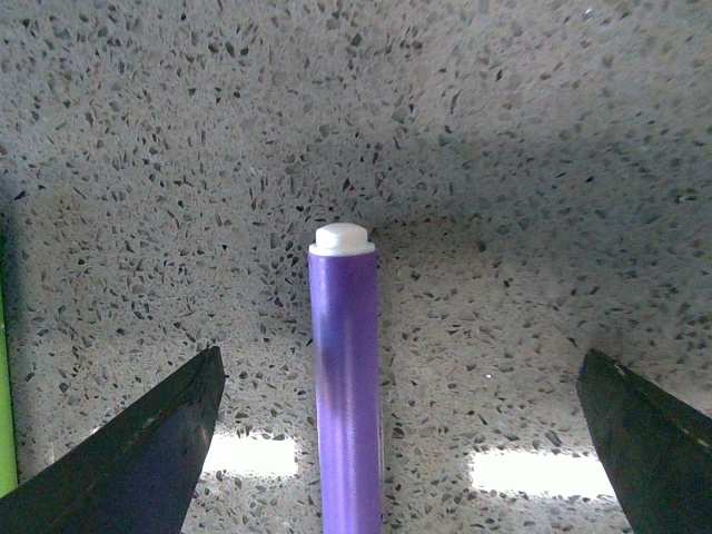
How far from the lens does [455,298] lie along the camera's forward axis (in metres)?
0.105

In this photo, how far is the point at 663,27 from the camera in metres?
0.090

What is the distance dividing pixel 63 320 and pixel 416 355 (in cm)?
9.6

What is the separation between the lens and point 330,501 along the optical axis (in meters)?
0.111

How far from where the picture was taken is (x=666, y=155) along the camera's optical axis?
0.308 feet

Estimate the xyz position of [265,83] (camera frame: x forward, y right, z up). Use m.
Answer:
(0.104, -0.021, 0.044)

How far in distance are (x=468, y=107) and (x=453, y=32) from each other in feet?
0.053

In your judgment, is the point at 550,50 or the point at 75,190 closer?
the point at 550,50

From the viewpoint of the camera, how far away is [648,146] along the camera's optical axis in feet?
0.309

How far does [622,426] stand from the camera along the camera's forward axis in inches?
3.48

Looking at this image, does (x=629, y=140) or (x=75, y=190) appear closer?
(x=629, y=140)

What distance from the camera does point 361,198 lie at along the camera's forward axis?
10.4 centimetres

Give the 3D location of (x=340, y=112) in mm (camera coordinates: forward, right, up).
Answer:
(102, -3, 37)

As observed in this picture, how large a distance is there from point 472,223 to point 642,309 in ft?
0.141

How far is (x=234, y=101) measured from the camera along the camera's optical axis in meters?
0.105

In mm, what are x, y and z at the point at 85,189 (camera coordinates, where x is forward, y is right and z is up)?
(115, -70, 22)

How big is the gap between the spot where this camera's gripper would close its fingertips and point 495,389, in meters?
0.026

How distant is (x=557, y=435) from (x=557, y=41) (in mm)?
89

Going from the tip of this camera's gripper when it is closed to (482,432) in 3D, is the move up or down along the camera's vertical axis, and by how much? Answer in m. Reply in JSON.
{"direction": "down", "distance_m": 0.018}

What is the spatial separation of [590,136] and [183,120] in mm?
94

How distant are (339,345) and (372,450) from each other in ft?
0.094

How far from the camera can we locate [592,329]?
0.334 feet

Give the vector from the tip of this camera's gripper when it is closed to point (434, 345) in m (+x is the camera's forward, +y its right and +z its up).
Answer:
(0.006, 0.010, 0.004)

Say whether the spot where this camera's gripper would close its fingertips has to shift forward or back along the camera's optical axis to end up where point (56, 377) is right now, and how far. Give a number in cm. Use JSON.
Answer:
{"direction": "forward", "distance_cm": 2.3}
